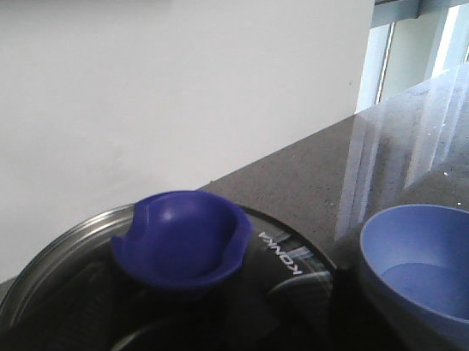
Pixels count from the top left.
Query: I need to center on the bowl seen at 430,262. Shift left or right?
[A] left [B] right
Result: B
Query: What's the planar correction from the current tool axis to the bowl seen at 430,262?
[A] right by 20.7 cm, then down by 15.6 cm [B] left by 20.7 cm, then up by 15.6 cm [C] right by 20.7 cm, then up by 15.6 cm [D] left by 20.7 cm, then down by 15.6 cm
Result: A
